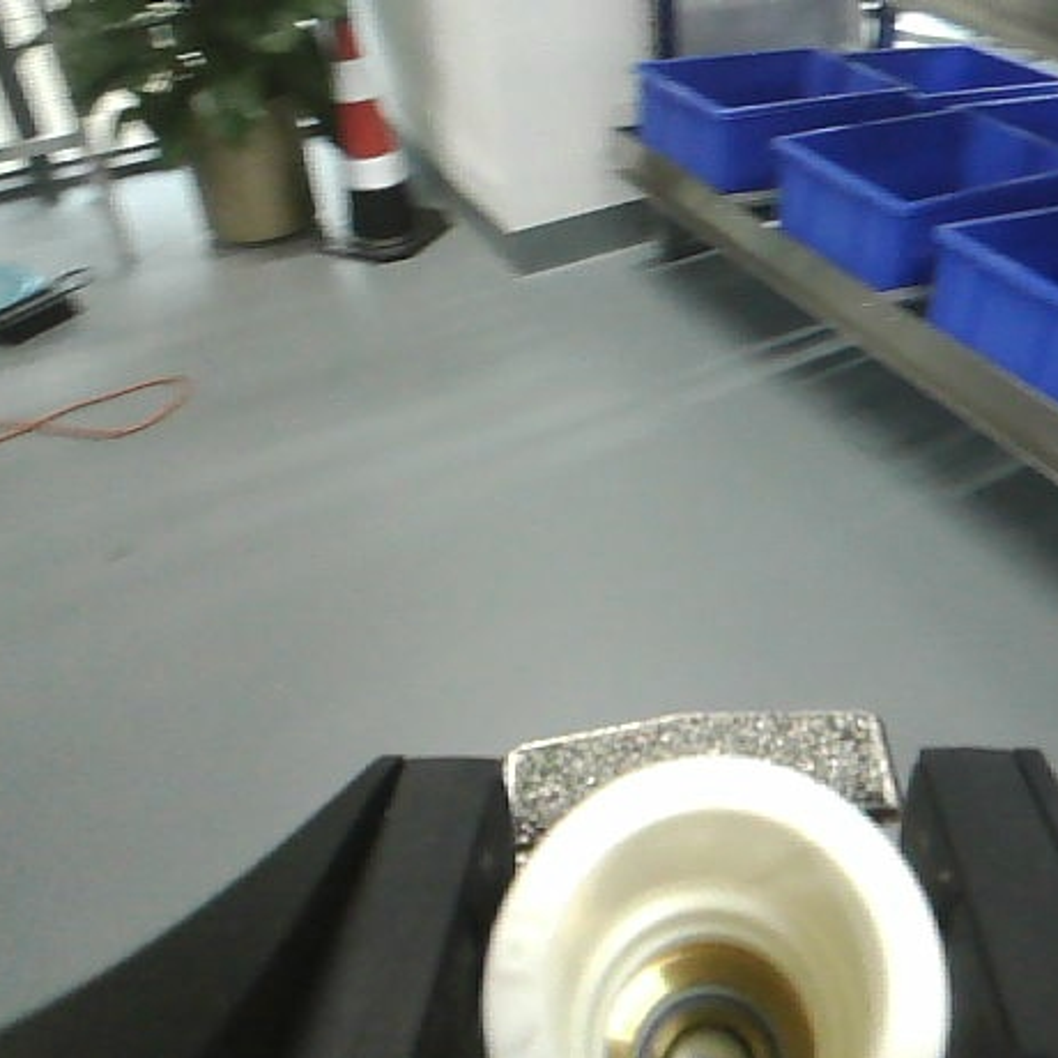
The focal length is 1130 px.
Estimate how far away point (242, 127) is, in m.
2.525
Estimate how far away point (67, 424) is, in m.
2.233
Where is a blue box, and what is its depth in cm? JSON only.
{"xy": [711, 116], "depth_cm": 210.5}
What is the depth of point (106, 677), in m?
1.706
